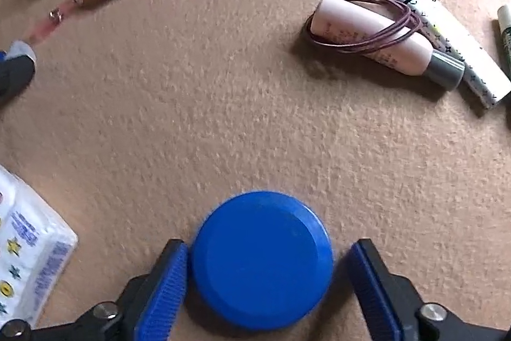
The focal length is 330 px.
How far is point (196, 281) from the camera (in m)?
0.111
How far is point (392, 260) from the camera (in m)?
0.121
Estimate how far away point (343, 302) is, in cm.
11.8
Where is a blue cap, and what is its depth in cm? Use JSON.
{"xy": [261, 254], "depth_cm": 11.0}
